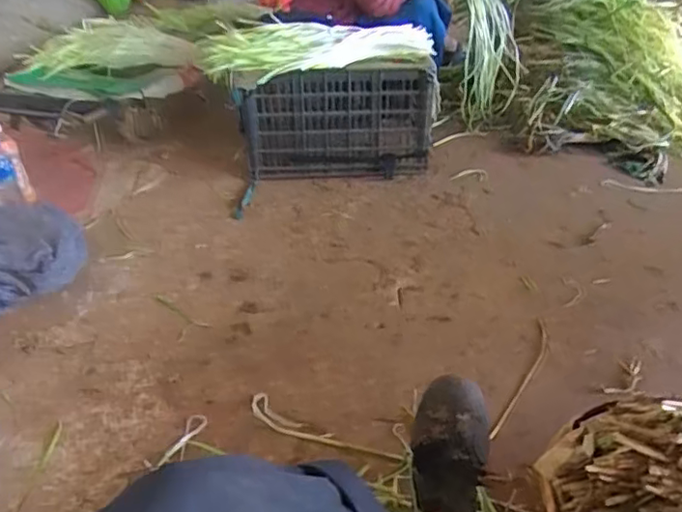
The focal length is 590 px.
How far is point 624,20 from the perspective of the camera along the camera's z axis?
207.2cm

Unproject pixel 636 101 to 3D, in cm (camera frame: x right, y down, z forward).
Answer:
(93.1, -48.6, 187.5)

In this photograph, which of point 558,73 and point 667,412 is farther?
point 558,73

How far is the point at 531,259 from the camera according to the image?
1288 mm

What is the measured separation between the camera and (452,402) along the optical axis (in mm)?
700

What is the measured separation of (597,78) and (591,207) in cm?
58.3

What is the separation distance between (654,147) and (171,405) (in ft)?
5.219

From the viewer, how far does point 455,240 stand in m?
1.399

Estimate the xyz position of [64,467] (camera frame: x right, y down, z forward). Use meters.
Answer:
(-0.417, 0.318, 0.895)

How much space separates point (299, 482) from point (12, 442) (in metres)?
0.643

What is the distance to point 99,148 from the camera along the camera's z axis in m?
1.913

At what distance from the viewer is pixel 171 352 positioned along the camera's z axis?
1087 millimetres

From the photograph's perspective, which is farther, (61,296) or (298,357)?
(61,296)

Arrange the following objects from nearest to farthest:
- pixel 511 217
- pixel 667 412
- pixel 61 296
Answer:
pixel 667 412 < pixel 61 296 < pixel 511 217

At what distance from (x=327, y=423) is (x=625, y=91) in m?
1.524

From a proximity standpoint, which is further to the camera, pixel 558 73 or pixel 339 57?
pixel 558 73

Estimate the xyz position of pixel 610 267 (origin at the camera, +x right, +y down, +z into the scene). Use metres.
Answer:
(0.578, 0.024, 1.278)

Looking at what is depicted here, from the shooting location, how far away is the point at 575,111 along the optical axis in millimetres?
1835

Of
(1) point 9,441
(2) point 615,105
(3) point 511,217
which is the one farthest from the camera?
(2) point 615,105

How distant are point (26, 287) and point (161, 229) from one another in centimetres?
33.1

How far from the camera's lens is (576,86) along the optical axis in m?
1.847

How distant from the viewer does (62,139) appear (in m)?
1.849

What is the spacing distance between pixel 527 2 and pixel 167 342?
175.2 cm
